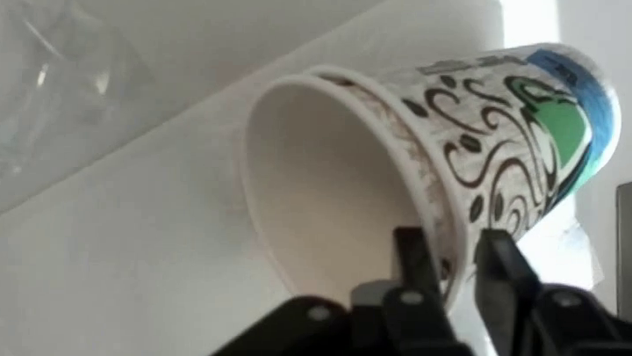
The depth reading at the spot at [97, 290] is 21.4cm.
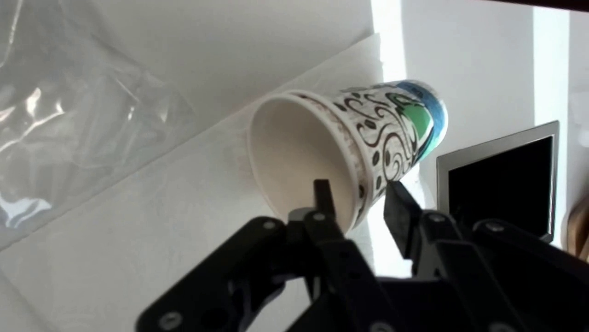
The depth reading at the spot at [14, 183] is 16.2cm.
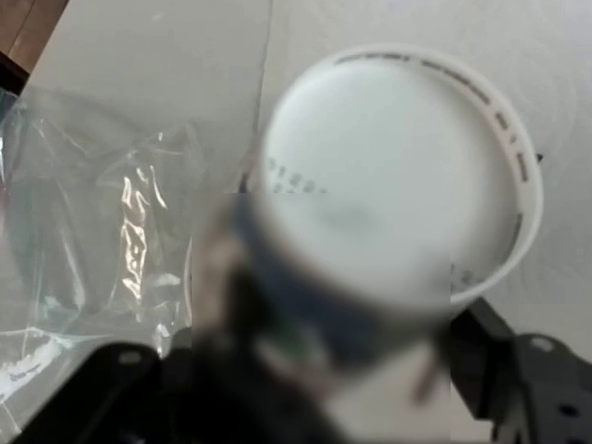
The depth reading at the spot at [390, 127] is 13.1cm.
